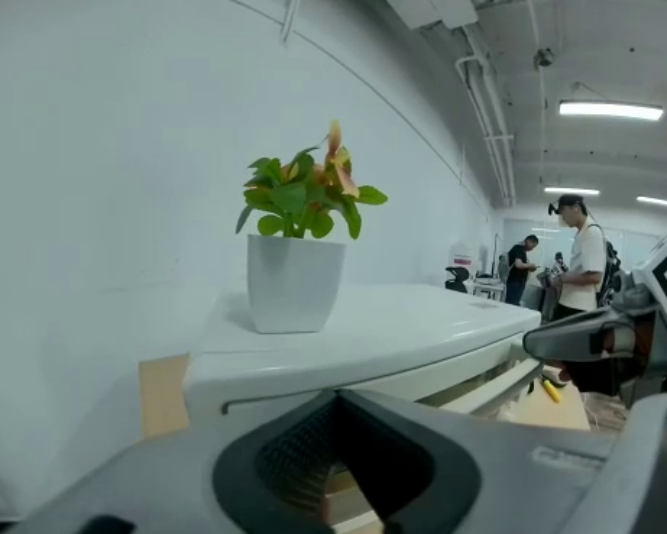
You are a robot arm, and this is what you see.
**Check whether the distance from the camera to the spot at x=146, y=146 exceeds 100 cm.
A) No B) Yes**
A)

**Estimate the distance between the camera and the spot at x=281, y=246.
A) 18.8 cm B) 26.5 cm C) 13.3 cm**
C)

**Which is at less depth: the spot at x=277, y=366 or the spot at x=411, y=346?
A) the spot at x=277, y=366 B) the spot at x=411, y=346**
A)

